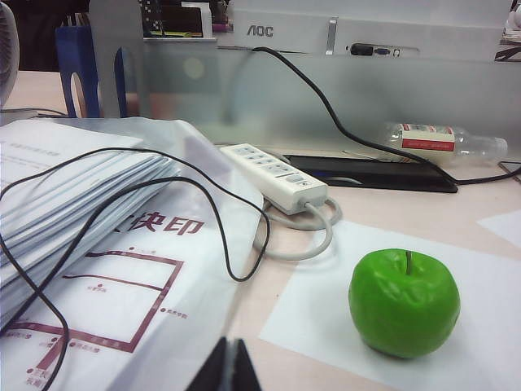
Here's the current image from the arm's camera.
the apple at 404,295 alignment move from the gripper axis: 10.1 cm to the right, 10.2 cm down.
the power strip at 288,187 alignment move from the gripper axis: 3.1 cm to the right, 12.6 cm down.
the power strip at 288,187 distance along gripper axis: 32.8 cm.
